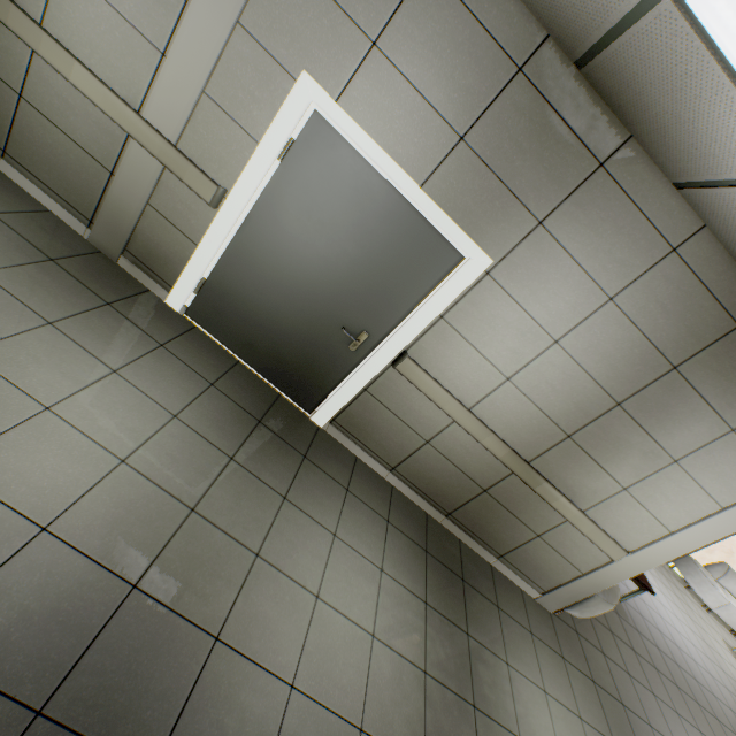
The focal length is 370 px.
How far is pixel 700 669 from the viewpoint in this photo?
6.36m

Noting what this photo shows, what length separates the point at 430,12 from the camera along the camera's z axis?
228 centimetres

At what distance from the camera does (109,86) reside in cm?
272

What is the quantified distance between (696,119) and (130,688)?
12.2 ft

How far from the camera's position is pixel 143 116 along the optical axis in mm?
2748

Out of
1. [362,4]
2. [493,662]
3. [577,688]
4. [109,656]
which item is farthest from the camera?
[577,688]

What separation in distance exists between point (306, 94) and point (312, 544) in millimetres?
3185

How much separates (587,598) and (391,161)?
16.0 feet

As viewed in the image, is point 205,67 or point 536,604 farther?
point 536,604

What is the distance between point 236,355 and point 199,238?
1.07 meters

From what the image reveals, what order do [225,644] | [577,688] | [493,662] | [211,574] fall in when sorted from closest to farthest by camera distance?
[225,644] < [211,574] < [493,662] < [577,688]

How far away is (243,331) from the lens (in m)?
3.38

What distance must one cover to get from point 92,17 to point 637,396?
499cm

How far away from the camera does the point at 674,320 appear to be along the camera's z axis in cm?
281

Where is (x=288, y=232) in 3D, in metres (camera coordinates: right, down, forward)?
(-0.64, -1.08, 2.95)

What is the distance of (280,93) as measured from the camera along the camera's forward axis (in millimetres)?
2582

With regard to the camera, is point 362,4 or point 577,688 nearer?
point 362,4

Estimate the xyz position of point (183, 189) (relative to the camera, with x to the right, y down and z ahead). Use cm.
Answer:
(-148, -144, 295)

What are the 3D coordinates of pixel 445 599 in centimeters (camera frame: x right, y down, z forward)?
(69, 205, 326)

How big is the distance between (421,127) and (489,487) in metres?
3.21

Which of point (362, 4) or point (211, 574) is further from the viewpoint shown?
point (362, 4)

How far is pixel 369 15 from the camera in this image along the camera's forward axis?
2334mm

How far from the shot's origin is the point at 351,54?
2432 mm
